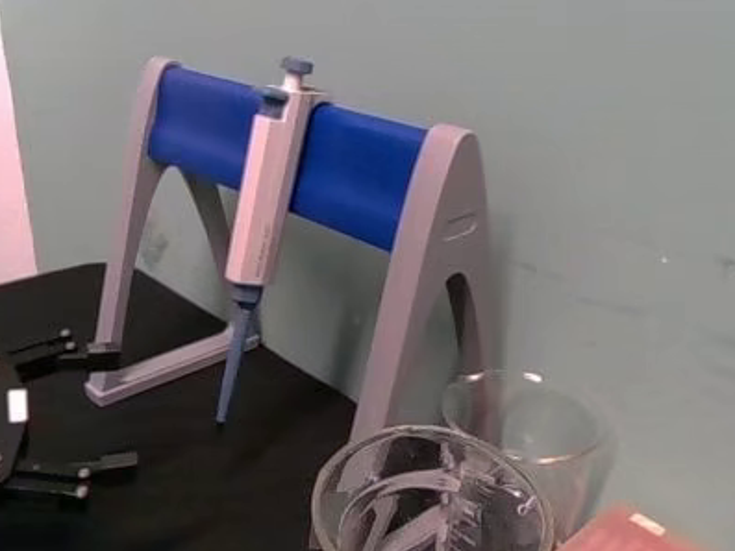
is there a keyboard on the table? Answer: no, there's no keyboard in view.
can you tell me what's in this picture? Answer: a pipette hangs on a grey and blue stand on a black surface against a pale wall, with two clear glass containers in front and part of a reddish object in the corner.
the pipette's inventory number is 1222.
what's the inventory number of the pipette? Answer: it's 1222.
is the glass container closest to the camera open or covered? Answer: it's open at the top.
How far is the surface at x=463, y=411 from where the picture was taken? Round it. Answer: 45 cm
